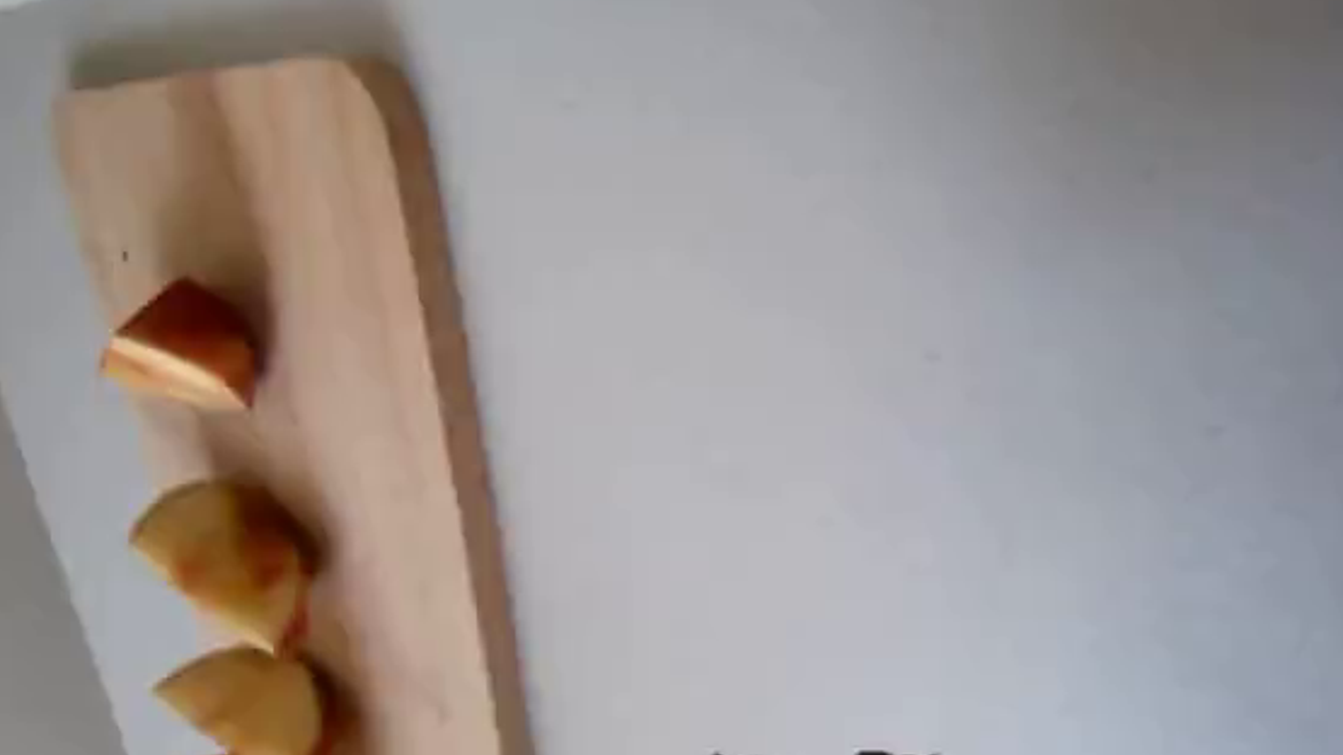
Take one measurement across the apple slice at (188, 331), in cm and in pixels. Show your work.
True size ≈ 2.9 cm
Endpoints: (173, 397), (199, 287)
Size in pixels = √((199 - 173)² + (397 - 287)²) = 113 px
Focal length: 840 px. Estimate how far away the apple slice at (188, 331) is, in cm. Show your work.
Distance = focal length × true size / size in pixels = 840 × 2.9 / 113 = 21.6 cm
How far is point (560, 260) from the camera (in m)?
0.156
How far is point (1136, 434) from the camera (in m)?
0.113
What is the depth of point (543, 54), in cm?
14.2
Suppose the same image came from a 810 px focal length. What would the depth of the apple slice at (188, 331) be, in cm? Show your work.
Distance = focal length × true size / size in pixels = 810 × 2.9 / 113 = 20.8 cm
